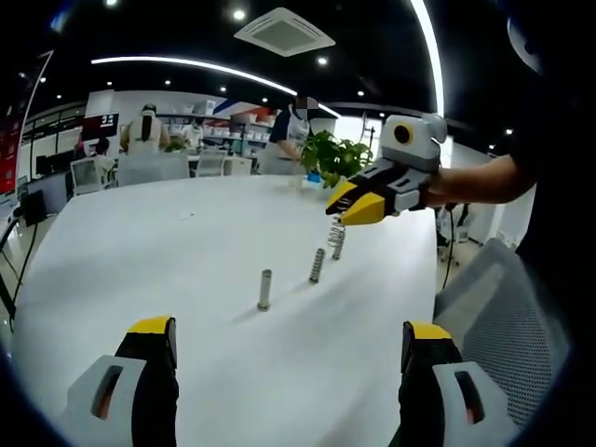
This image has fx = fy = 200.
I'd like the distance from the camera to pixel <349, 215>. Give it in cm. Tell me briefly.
Pixel <349, 215> is at a depth of 17.9 cm.
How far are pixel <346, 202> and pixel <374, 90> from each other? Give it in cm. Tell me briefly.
Pixel <346, 202> and pixel <374, 90> sit about 494.7 cm from each other.
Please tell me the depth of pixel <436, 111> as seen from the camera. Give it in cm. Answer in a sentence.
Relative to the camera, pixel <436, 111> sits at a depth of 322.1 cm.
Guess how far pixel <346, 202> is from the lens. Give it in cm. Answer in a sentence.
The distance from the camera to pixel <346, 202> comes out to 20.1 cm.
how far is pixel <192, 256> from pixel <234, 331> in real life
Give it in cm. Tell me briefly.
Between pixel <234, 331> and pixel <192, 256>, the distance is 17.9 cm.
